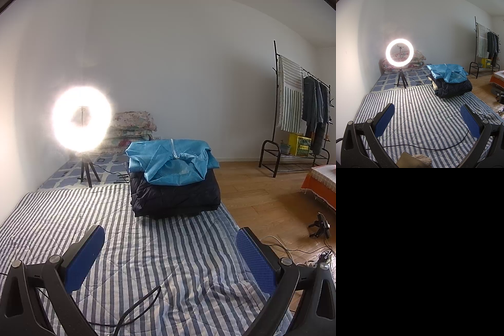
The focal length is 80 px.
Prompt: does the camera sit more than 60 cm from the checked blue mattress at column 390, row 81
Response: yes

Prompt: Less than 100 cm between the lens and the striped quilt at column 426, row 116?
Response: yes

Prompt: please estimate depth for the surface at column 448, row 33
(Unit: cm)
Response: 151.1 cm

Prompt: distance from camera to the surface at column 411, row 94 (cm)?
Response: 66.4 cm

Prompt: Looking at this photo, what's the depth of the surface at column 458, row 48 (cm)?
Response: 172.2 cm

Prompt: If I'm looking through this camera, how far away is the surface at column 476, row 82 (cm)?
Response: 143.2 cm

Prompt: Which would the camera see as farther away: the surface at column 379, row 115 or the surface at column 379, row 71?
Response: the surface at column 379, row 71

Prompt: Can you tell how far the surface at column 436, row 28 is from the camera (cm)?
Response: 141.6 cm

